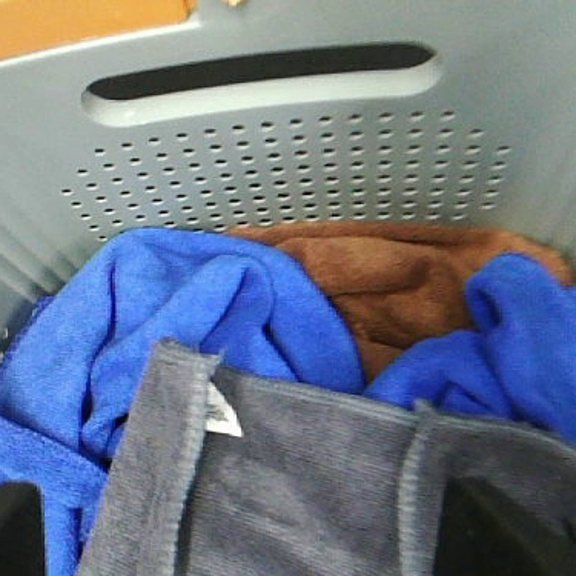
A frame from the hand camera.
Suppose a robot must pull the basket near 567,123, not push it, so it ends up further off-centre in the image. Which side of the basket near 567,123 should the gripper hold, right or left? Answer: right
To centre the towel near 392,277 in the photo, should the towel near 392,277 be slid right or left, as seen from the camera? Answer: left
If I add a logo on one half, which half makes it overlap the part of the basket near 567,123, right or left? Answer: right
